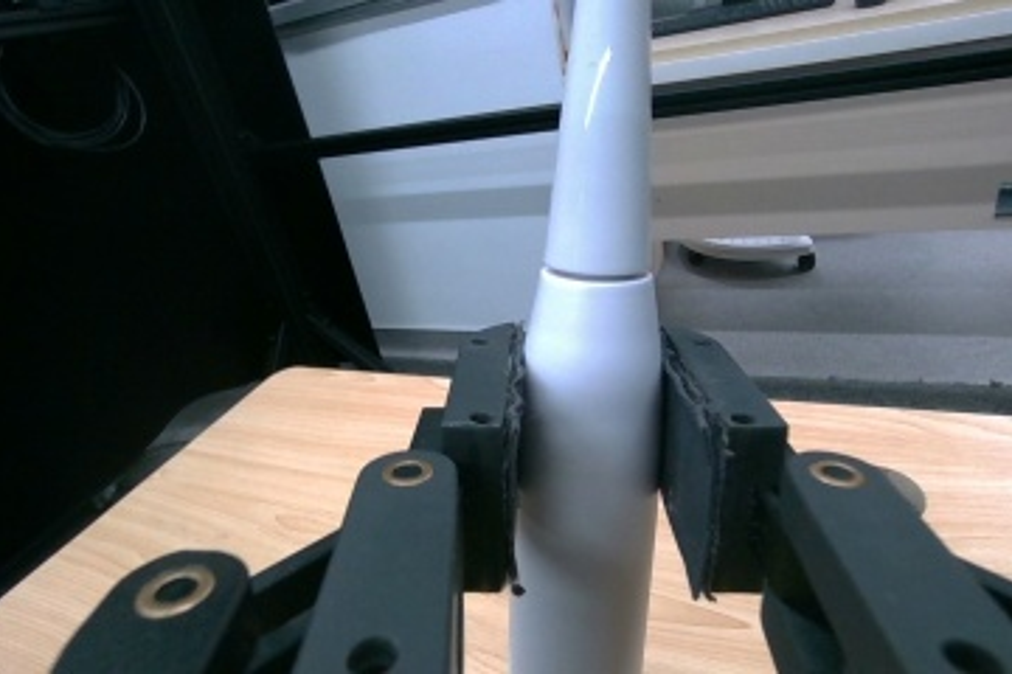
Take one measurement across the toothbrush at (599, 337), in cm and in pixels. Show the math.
Actual span: about 2.0 cm
Endpoints: (528, 334), (660, 341)
Span in the image = sqrt((660 - 528)^2 + (341 - 334)^2) = 132 px
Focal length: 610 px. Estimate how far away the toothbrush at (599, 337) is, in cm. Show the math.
Distance from the camera = focal length * actual span / span in the image = 610 * 2.0 / 132 = 9.2 cm
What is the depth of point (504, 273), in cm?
154.0
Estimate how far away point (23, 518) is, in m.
1.038
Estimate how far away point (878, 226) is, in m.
1.226
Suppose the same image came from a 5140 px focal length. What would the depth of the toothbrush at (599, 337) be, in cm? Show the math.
Distance from the camera = focal length * actual span / span in the image = 5140 * 2.0 / 132 = 77.9 cm
